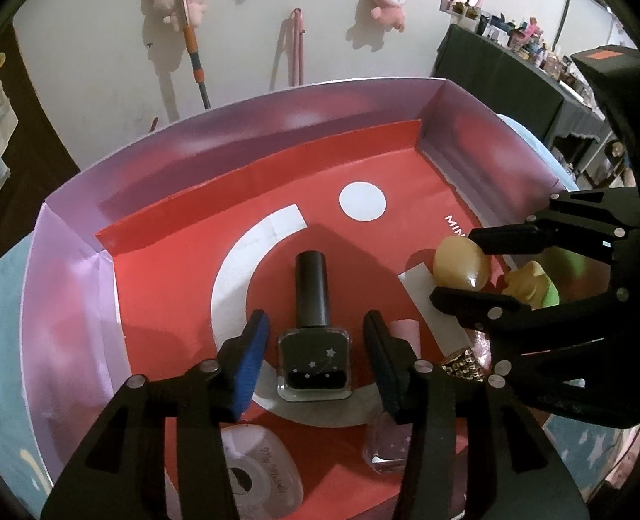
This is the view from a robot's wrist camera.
the pale pink bottle located at <385, 451> vs the pink-walled box located at <233, 140>, which is further away
A) the pale pink bottle B) the pink-walled box

B

Find the real distance, not the image one, between the pale pink bottle located at <385, 451> and the pink-walled box located at <233, 140>.
A) 11.6 cm B) 18.1 cm

B

At what distance from the camera does the point at <469, 243> appear?
A) 9.0 cm B) 13.8 cm

B

Looking at this photo, what's the depth of the dark nail polish bottle located at <314, 360>?
A) 10.5 cm B) 19.8 cm C) 5.6 cm D) 3.0 cm

A

For this image, is the point at <221, 394> less than 10 cm away from the camera?
A) Yes B) No

A

which is nearer, the point at <304, 293> or the point at <500, 96>
A) the point at <304, 293> B) the point at <500, 96>

A

Distance from camera: which is greater, the point at <114, 197> or the point at <430, 226>?
A) the point at <430, 226> B) the point at <114, 197>

A

In three-dimensional space, how far apart are the point at <221, 394> and the dark nail polish bottle located at <314, 360>?
A) 3.2 cm B) 4.7 cm

B

